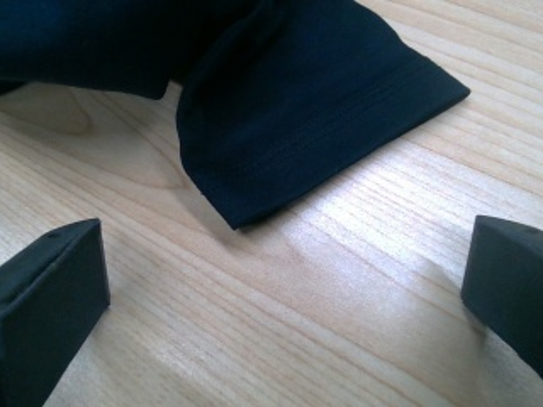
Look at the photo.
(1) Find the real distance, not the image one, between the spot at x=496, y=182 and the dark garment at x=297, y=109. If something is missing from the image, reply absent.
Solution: 2.6 inches
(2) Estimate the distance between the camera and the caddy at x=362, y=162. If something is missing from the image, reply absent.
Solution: absent
